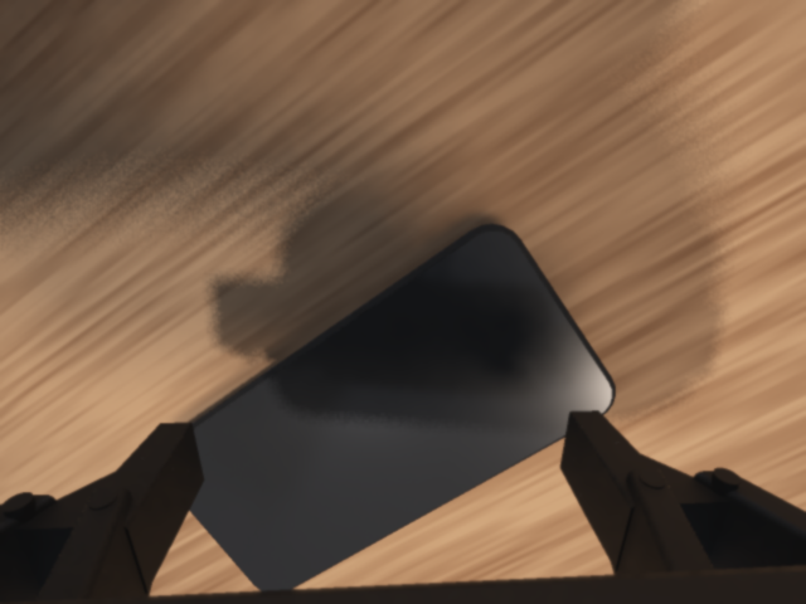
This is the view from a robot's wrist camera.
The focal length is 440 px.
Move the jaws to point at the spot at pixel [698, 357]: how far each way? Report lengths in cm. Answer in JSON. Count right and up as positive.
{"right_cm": 10.3, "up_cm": 0.6}
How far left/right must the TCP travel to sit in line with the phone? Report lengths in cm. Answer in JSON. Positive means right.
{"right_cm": 0.3}
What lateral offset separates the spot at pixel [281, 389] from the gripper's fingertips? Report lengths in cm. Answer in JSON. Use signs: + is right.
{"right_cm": -3.5}
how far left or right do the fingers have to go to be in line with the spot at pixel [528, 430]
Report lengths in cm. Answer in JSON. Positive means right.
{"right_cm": 4.7}
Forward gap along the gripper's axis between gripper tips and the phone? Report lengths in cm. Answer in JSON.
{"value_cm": 3.3}
